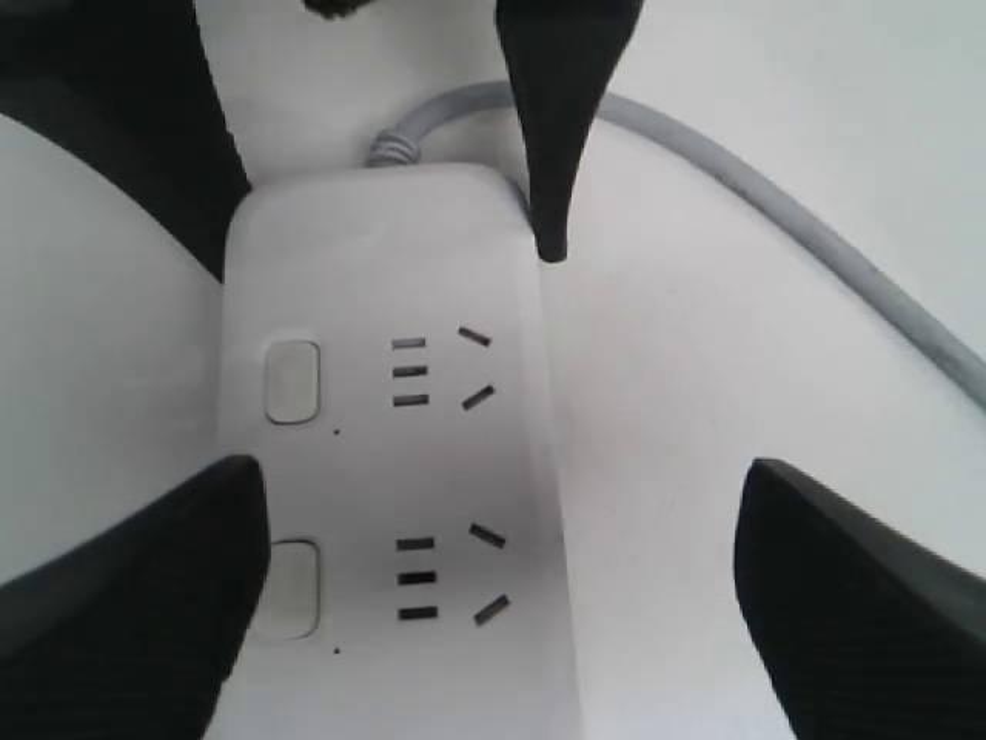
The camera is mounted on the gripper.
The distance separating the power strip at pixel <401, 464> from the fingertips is 39 millimetres.
